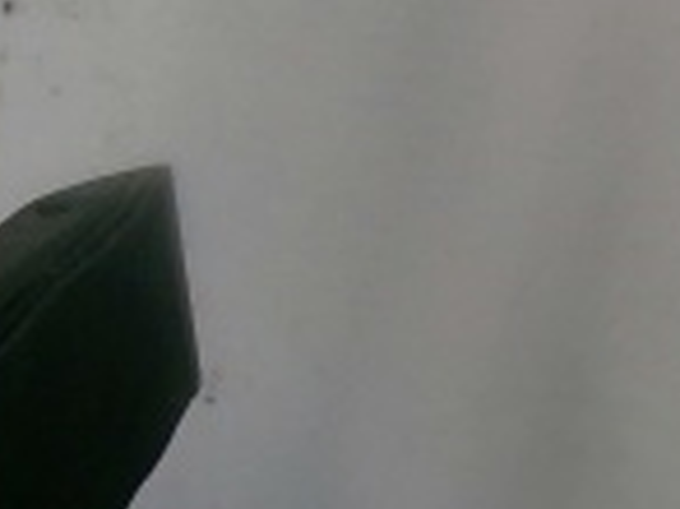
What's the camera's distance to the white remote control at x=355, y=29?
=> no white remote control in view
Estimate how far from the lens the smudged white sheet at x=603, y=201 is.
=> 24.3 cm
